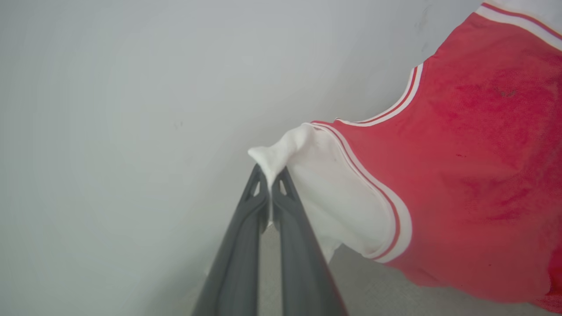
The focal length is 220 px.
what is distance between the spot near (131, 109) and the spot at pixel (71, 69)
I need it in centimetres. Leave out the unit.
9
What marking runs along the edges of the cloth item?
Red and white stripes
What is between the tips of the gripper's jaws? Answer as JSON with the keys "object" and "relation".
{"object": "white part of the garment", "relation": "between the gripper's jaw tips"}
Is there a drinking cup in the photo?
No, there is no drinking cup in view.
How far back is the spot at pixel (145, 239) relative to the spot near (131, 109), as seen by the camera in centimetres? Leave out the unit.
13
